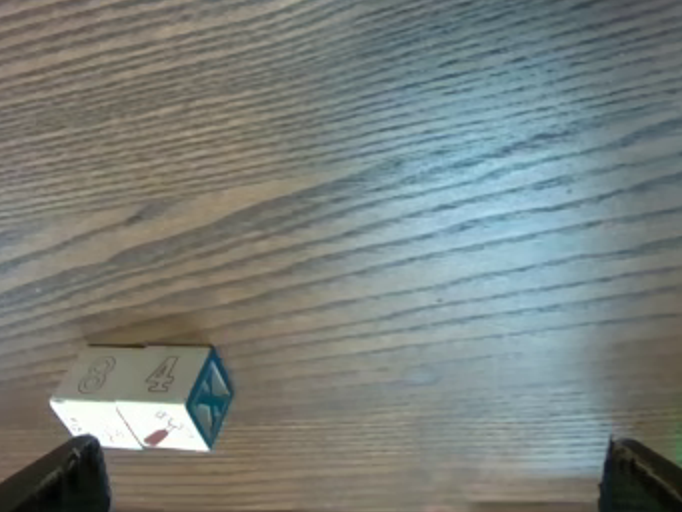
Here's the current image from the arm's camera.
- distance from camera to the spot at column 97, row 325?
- It's about 270mm away.
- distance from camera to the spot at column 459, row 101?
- It's about 168mm away.
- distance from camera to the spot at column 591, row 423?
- It's about 241mm away.
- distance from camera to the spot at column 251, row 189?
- It's about 203mm away.
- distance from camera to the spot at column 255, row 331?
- It's about 250mm away.
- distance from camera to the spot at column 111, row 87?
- It's about 189mm away.
